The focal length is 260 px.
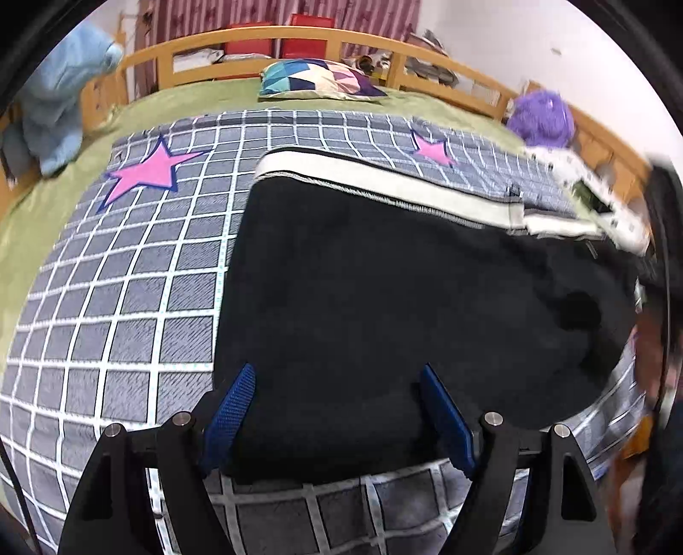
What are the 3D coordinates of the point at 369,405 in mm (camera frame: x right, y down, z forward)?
(14, 48, 111)

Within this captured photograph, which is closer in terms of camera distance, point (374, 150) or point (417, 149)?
point (374, 150)

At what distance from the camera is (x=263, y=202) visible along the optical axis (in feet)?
0.575

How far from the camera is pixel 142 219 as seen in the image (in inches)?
8.34

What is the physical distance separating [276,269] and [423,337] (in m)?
0.096

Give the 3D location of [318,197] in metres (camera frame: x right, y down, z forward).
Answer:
(-0.014, -0.075, 0.188)

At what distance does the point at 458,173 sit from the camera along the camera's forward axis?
0.368 meters

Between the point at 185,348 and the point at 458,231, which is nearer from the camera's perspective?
the point at 185,348

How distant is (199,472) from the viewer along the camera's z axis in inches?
2.10

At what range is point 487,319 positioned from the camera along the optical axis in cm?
16.5

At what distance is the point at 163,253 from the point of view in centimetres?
18.9

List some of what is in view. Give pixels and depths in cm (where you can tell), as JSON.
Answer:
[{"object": "purple plush", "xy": [542, 117]}, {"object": "blue garment", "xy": [56, 106]}, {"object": "grey checked blanket", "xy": [127, 278], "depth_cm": 16.6}, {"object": "patterned pillow", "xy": [320, 79], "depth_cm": 54.1}, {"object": "black pants", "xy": [406, 299], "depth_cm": 16.3}]

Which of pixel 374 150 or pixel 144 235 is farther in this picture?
pixel 374 150

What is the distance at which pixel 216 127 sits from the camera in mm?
332

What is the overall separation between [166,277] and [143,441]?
0.150 meters

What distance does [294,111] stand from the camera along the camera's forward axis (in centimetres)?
36.2

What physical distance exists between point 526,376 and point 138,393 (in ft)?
0.822

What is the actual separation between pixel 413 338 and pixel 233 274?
4.41 inches
